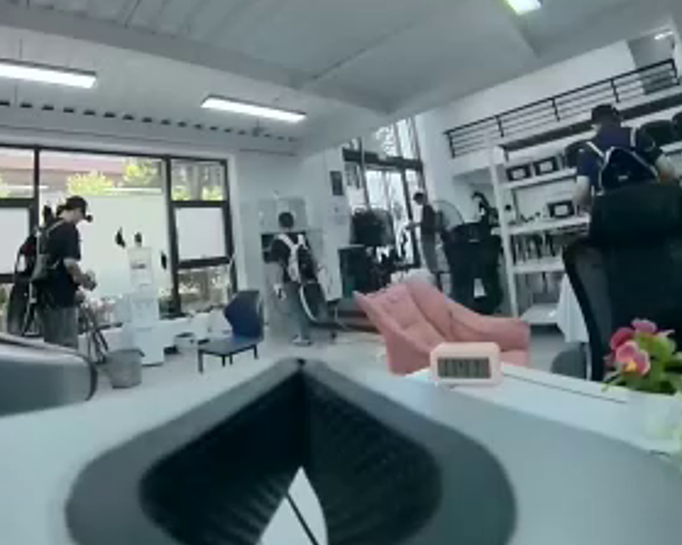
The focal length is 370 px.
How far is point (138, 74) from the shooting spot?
269.0cm

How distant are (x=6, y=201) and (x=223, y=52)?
9.389 ft

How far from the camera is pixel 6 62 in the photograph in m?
1.567

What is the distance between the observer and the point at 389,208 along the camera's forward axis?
4.628 m

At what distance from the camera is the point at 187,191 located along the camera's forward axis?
4.537m

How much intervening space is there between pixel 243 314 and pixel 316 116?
269.0 centimetres

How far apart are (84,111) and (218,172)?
196.3 cm

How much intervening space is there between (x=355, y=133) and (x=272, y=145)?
130.4 centimetres

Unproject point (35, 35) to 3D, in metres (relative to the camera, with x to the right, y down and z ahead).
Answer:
(-2.093, -1.509, 1.676)

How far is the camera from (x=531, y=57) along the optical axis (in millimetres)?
3164

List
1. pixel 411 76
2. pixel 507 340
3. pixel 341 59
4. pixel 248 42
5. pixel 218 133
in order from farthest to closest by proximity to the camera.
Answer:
pixel 218 133
pixel 411 76
pixel 341 59
pixel 248 42
pixel 507 340

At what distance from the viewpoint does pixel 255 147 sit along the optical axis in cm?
488.9

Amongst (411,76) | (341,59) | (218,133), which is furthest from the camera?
(218,133)

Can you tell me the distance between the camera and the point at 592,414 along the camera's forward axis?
20.80 inches

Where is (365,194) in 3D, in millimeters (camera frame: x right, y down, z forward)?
(322, -1001, 4706)

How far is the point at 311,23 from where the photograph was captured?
7.994 feet

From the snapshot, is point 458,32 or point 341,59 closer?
point 458,32

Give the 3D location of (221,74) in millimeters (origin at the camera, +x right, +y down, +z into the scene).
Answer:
(-1047, -1699, 2790)

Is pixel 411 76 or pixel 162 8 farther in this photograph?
pixel 411 76

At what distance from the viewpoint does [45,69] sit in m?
1.779

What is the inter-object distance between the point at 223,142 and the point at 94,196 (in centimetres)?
182.3

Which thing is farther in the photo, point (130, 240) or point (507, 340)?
point (130, 240)

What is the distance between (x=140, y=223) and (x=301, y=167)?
236.2 cm
